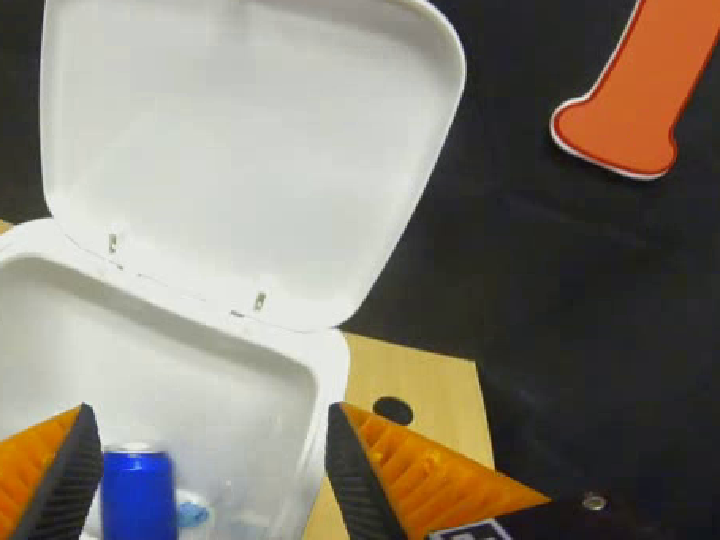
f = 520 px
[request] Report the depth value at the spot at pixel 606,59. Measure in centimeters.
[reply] It's 39.2 cm away.
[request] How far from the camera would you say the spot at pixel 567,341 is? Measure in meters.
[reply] Depth: 0.649 m.
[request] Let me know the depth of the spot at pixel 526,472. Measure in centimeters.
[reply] Depth: 76.7 cm.
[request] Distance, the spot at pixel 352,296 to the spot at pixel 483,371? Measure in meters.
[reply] About 0.533 m apart.
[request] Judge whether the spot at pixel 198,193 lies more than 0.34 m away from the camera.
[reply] no
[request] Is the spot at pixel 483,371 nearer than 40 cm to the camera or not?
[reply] no
